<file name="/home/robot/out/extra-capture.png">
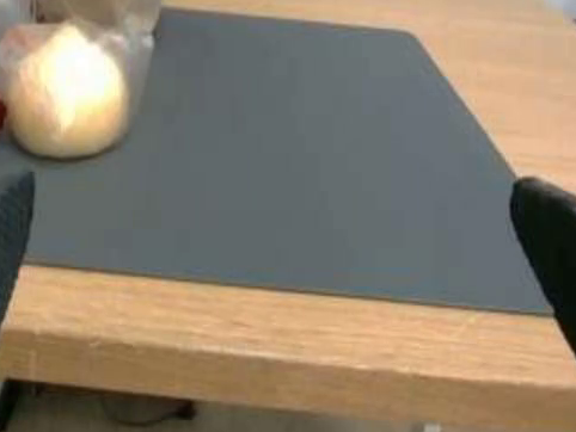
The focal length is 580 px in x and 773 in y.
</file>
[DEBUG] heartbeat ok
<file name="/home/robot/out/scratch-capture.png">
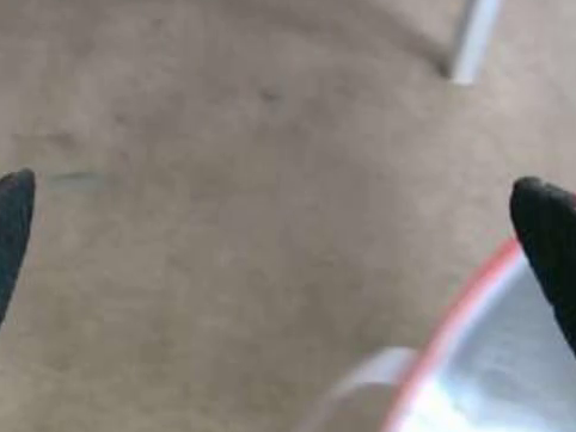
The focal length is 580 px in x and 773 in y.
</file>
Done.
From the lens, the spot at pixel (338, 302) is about 59.3 cm away.
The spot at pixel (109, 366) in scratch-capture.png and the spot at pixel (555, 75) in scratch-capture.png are 76.7 cm apart.
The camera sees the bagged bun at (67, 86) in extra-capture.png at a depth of 31.7 cm.
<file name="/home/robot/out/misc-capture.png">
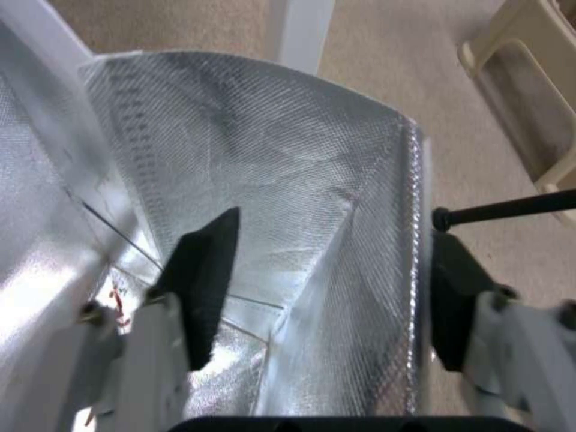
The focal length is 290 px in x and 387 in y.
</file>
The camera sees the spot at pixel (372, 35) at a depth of 58.0 cm.
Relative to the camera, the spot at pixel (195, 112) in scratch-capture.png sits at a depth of 74.2 cm.
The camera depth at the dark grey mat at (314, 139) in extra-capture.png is 39.2 cm.
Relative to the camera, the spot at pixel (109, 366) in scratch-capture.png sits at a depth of 50.5 cm.
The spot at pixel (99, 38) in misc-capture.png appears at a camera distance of 43.7 cm.
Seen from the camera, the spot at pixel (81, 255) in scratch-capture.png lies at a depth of 57.4 cm.
